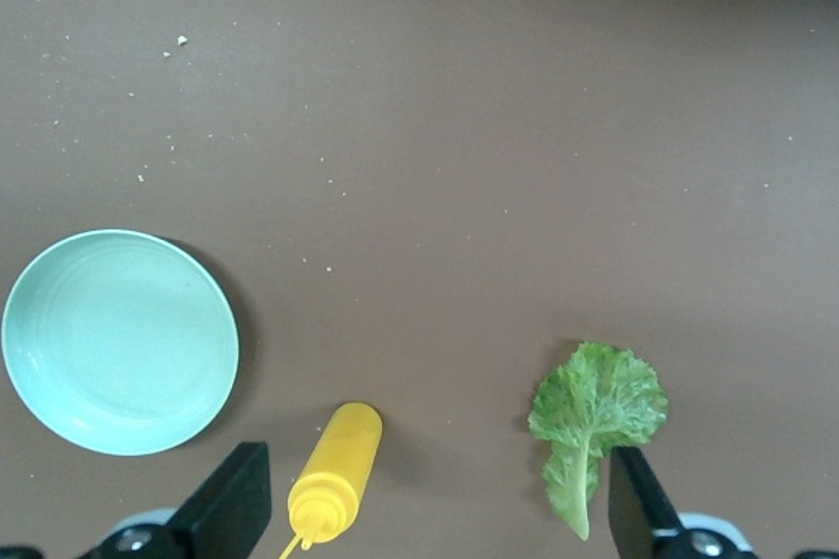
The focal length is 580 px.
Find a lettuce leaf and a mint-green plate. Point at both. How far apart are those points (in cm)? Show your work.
Lettuce leaf: at (601, 402), depth ≈ 51.6 cm
Mint-green plate: at (122, 346), depth ≈ 51.1 cm
Offset in the image plane ≈ 42.9 cm
Depth offset = 51.6 − 51.1 = 0.5 cm
Straight-line distance = √(offset in the image plane² + depth offset²) = √(42.9² + 0.5²) = 42.9 cm
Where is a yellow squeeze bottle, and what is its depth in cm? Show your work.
Position in the image: (324, 499)
Edges: (289, 493), (354, 517)
Size in pixels = √((354 − 289)² + (517 − 493)²) = 69 px
Actual size ≈ 4.7 cm
Distance = focal length × actual size ÷ size in pixels = 580 × 4.7 ÷ 69 = 39.5 cm
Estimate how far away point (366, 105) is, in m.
0.50
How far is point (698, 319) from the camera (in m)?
0.53
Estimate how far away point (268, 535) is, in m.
0.54
